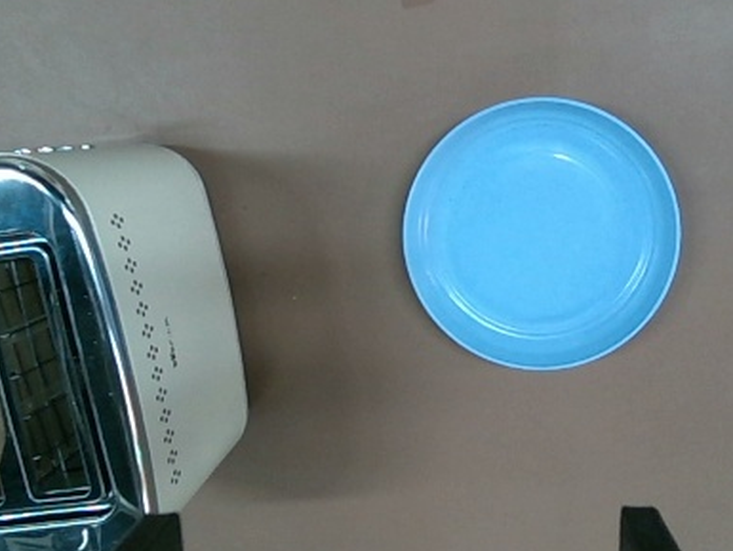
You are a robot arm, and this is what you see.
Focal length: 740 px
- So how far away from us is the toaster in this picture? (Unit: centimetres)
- About 39.0 cm from the camera.
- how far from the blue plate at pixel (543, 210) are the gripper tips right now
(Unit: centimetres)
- Looks like 39.7 cm.
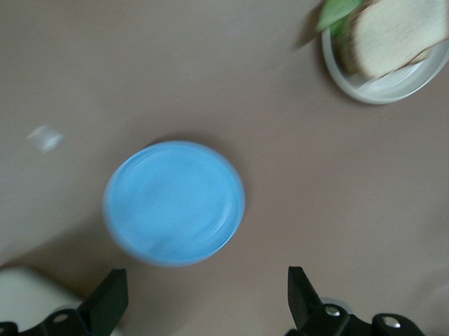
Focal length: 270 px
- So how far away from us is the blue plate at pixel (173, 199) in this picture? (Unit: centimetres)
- About 41.9 cm from the camera.
